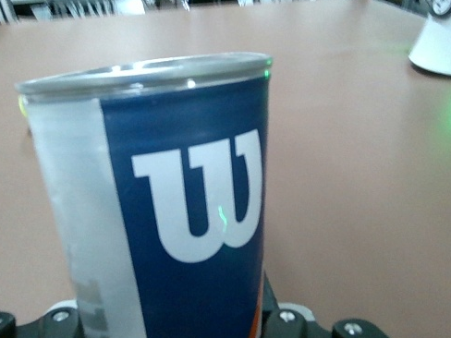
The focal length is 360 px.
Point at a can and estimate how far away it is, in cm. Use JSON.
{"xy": [151, 146], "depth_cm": 7.0}
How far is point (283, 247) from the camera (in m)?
0.335
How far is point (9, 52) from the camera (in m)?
0.874
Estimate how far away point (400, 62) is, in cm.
69.0
